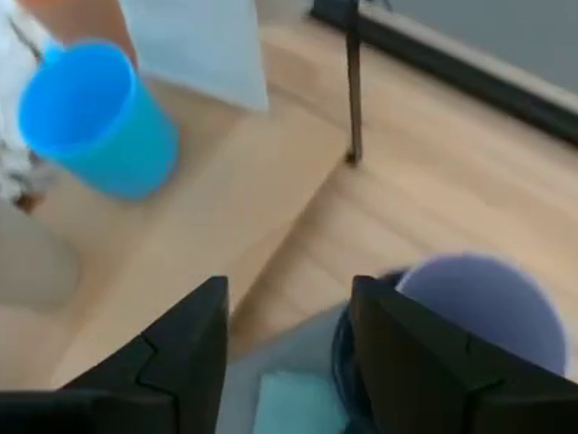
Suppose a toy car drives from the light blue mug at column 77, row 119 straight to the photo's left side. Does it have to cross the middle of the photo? No.
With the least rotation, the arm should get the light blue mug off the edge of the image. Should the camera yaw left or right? Right.
